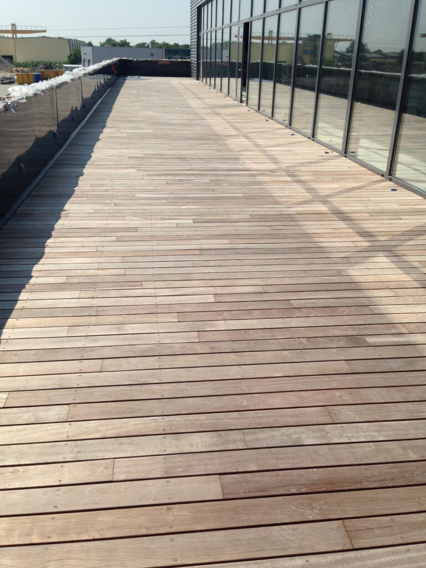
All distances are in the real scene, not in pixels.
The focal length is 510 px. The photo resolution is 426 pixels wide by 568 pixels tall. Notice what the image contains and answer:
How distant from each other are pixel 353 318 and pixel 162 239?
1778 mm

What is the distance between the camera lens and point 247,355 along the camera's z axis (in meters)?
2.64

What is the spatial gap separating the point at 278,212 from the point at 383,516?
349 centimetres

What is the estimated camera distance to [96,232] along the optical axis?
14.2ft

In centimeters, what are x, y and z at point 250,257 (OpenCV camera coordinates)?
(28, -20, 388)

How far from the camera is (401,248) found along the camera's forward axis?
13.4ft

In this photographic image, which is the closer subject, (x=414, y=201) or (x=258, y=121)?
(x=414, y=201)

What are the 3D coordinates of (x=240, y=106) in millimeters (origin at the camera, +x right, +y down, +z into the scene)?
(718, -4647, 13414)

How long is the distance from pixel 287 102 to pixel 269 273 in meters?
7.46

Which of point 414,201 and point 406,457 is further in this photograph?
point 414,201

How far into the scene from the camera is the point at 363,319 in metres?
3.01

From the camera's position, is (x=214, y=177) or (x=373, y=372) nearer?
(x=373, y=372)

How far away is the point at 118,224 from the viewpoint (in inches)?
178

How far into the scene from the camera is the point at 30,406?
223cm

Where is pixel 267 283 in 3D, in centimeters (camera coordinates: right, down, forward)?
(36, -1, 345)

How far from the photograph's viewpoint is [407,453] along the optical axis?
202 cm

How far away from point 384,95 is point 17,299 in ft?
16.6

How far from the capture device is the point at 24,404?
7.36ft

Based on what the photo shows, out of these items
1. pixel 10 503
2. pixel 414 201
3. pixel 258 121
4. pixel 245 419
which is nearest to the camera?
pixel 10 503

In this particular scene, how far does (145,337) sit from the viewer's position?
9.09ft

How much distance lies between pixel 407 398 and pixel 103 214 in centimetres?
329

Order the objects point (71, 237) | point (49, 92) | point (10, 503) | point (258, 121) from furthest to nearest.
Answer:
point (258, 121)
point (49, 92)
point (71, 237)
point (10, 503)

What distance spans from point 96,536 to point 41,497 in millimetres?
269
